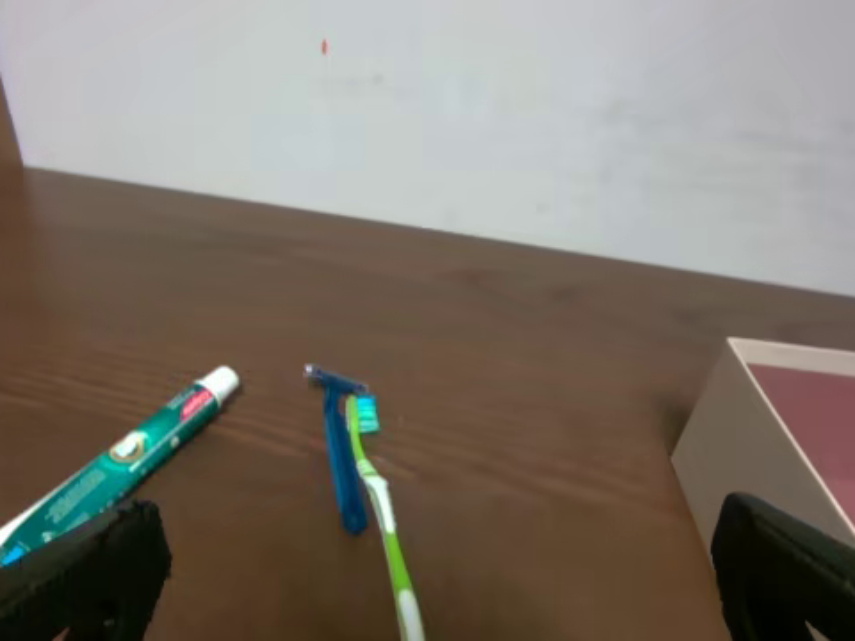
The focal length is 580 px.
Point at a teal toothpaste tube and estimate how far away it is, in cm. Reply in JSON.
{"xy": [104, 481], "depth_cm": 28.2}
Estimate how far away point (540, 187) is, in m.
0.580
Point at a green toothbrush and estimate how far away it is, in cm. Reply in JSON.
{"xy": [376, 483], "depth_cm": 30.6}
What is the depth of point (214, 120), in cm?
59.4
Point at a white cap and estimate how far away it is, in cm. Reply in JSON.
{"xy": [221, 381], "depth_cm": 34.6}
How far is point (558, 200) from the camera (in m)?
0.584
